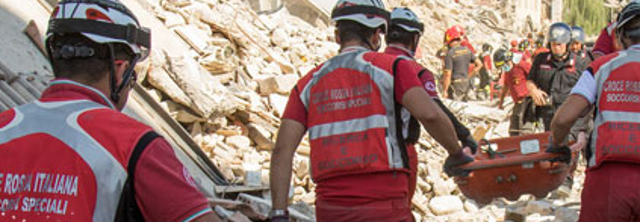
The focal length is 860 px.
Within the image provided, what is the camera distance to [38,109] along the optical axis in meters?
2.26

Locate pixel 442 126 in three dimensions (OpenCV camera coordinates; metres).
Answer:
(0.58, 0.07, 4.01)

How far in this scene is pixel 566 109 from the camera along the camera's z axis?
4.27 m

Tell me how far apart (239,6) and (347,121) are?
1295cm

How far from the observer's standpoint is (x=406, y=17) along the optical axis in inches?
219

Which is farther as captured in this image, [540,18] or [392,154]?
[540,18]

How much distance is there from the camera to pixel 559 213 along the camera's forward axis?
7.53 metres

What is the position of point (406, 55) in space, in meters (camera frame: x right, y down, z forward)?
(0.54, -0.35, 5.34)

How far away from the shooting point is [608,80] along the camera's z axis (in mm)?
4172

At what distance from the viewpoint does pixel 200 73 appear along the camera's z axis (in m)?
11.4

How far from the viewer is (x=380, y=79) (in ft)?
13.1

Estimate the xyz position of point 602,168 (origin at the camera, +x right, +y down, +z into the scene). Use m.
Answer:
(1.38, 0.28, 4.18)

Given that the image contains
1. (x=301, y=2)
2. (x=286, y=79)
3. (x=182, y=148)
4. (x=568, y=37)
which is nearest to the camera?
(x=182, y=148)

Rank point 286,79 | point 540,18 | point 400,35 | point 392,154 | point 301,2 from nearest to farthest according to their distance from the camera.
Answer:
1. point 392,154
2. point 400,35
3. point 286,79
4. point 301,2
5. point 540,18

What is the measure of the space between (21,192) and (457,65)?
56.5 feet

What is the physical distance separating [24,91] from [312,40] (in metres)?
11.9

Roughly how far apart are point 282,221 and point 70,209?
210cm

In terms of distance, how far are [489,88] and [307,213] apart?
15700 mm

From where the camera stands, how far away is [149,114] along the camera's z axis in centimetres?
828

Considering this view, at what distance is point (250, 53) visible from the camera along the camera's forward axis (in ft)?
45.5

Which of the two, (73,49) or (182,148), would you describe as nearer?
(73,49)

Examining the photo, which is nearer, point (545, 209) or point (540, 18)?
point (545, 209)

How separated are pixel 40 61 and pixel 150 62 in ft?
10.6
